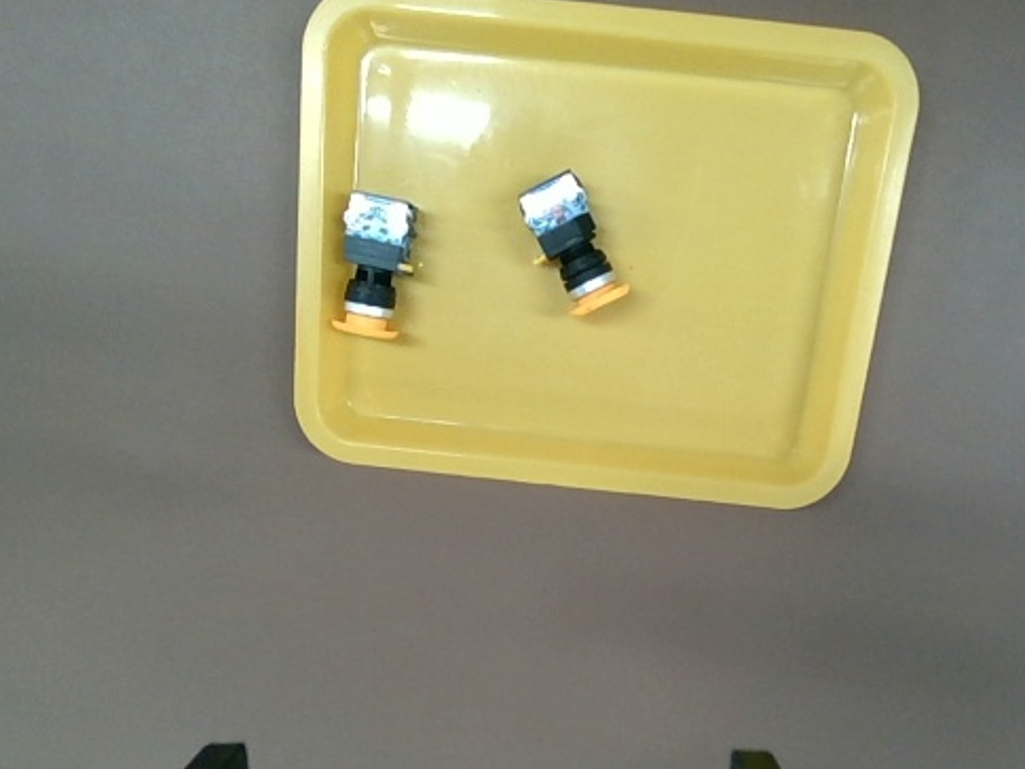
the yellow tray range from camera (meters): 0.470
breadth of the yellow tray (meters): 0.335
